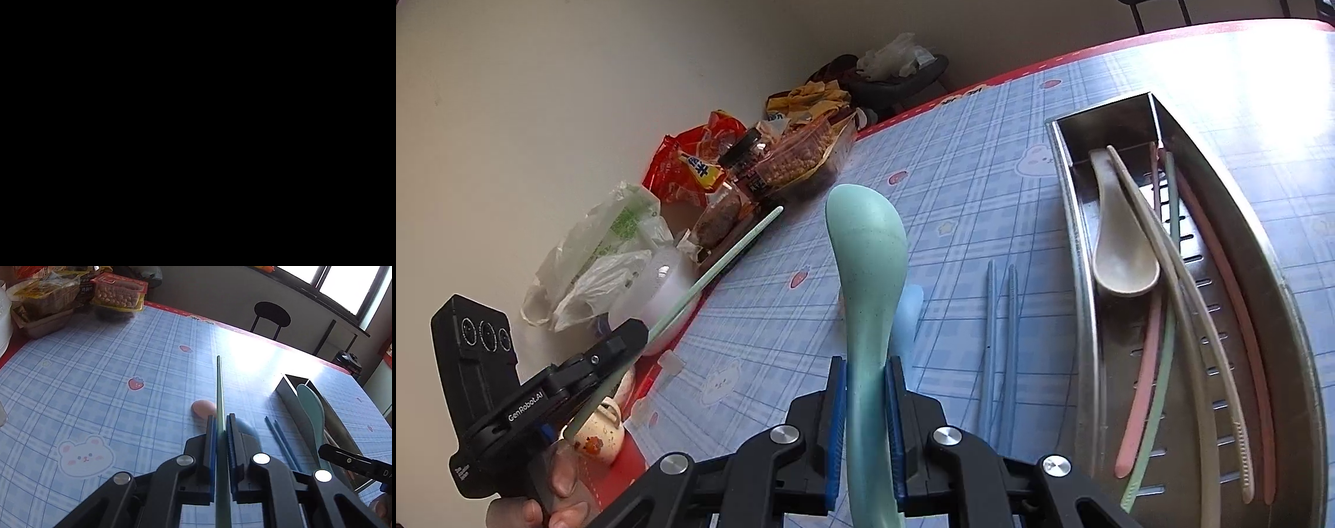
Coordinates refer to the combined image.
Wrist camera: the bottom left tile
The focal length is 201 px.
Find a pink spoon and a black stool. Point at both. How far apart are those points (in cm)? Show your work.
Pink spoon: at (203, 408), depth: about 29.0 cm
Black stool: at (271, 317), depth: about 120.0 cm
Gap across the image: about 53.5 cm
Depth gap = 120.0 - 29.0 = 91.0 cm
Straight-line distance = sqrt(gap across the image^2 + depth gap^2) = sqrt(53.5^2 + 91.0^2) = 105.6 cm
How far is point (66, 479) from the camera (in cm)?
13.6
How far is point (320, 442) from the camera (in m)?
0.206
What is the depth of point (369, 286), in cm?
141.0
